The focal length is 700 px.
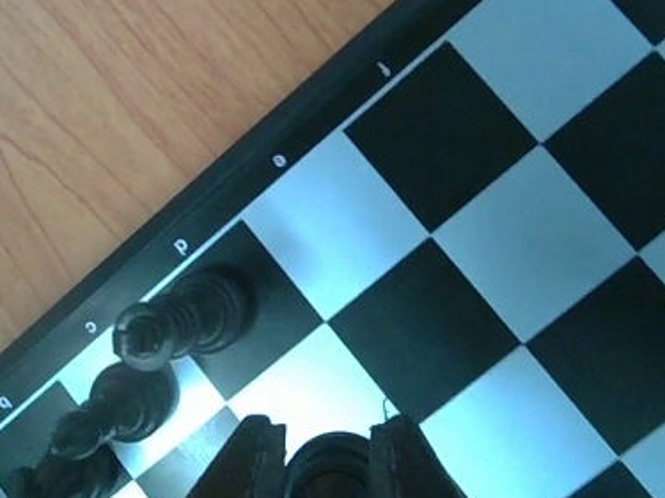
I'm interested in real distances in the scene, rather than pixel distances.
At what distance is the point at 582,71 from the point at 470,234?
43 millimetres

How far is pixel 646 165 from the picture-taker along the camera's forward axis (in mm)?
149

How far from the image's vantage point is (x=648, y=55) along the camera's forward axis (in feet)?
0.487

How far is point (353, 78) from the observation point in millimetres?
159

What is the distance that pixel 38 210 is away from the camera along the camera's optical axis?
193 mm

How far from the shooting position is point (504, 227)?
15.5 cm

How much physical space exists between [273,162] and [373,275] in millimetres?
35

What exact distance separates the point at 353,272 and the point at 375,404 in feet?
0.101

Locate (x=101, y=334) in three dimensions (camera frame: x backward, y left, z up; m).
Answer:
(-0.173, 0.057, -0.021)

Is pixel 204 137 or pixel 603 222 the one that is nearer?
pixel 603 222

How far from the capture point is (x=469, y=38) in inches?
6.08

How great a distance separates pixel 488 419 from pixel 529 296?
29 millimetres

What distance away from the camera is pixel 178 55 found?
0.184 m

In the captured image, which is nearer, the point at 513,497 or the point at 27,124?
the point at 513,497

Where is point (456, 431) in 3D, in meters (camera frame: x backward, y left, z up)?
(-0.159, -0.028, -0.041)

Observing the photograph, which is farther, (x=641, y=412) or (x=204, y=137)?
(x=204, y=137)

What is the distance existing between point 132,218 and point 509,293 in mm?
101

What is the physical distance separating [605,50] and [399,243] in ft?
0.203

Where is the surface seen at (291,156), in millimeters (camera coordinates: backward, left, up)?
(-163, 10, 22)

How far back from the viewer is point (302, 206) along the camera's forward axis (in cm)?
16.3

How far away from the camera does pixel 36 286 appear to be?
0.194 m
